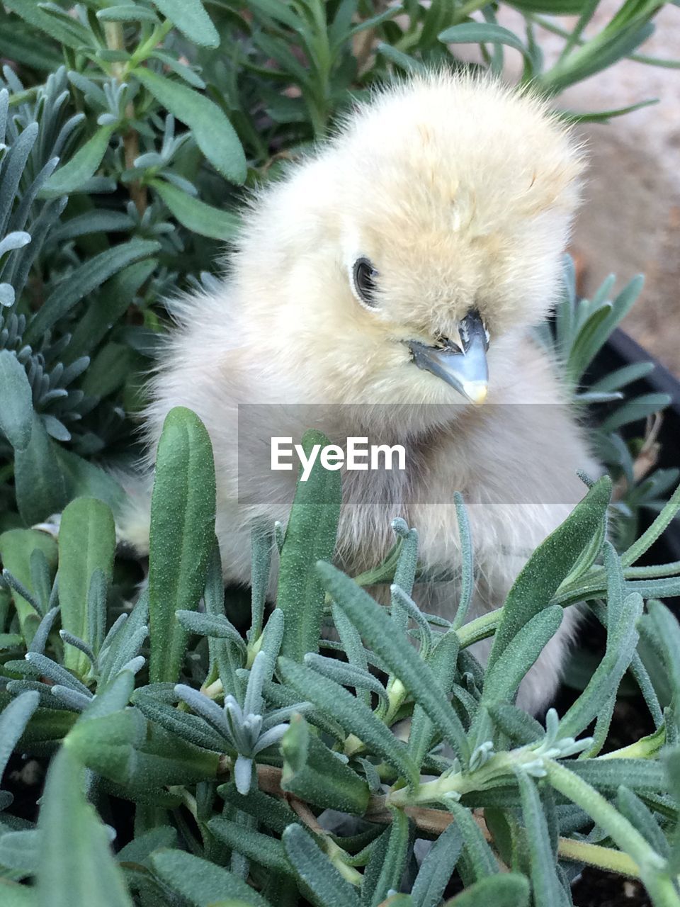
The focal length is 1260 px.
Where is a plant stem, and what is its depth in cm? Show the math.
Position in the image: (129, 132)
Edges: (112, 22), (141, 214)
Size in pixels = √((141 - 112)² + (214 - 22)²) = 194 px
Actual size ≈ 3.1 cm
Depth = focal length · actual size / size in pixels = 1260 · 3.1 / 194 = 20.1 cm
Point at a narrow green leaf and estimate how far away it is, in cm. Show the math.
Position in the image: (178, 534)
Edges: (165, 679), (190, 412)
Size in pixels = √((190 - 165)² + (679 - 412)²) = 268 px
Actual size ≈ 3.2 cm
Depth = focal length · actual size / size in pixels = 1260 · 3.2 / 268 = 15.0 cm
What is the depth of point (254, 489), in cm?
18.1
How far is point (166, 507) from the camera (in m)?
0.15
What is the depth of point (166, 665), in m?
0.15
